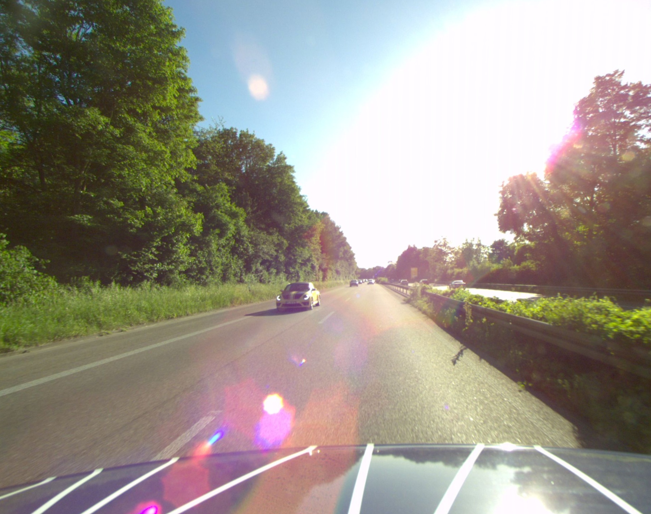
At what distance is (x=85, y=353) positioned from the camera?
9053mm

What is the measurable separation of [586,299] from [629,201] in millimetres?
7317

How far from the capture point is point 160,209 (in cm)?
2423

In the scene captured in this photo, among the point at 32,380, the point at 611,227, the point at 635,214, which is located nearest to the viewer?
the point at 32,380

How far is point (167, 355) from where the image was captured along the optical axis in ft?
27.2

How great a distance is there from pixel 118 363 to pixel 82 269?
11.7m

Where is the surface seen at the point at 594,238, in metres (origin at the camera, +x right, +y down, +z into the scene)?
(22.57, -1.63, 24.46)

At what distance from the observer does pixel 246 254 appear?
1316 inches

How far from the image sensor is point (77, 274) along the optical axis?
60.3 ft

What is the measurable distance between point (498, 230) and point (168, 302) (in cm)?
3342

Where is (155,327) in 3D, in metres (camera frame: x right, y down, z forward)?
(-6.50, 2.82, 13.69)

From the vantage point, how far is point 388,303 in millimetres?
20347

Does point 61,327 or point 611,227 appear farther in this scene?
point 611,227

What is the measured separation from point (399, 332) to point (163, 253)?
16.9 meters

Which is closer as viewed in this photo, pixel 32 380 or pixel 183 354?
pixel 32 380

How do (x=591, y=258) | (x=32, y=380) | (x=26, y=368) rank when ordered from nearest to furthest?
(x=32, y=380) < (x=26, y=368) < (x=591, y=258)

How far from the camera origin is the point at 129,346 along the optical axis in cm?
971

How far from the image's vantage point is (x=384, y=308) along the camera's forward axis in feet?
57.4

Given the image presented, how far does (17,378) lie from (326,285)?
2123 inches

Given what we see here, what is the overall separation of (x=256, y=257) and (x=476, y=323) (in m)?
29.2

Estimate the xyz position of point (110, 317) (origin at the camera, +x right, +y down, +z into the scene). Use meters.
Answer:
(-7.25, 2.13, 12.29)

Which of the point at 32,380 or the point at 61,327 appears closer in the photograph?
the point at 32,380

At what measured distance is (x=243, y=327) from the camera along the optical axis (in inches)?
494
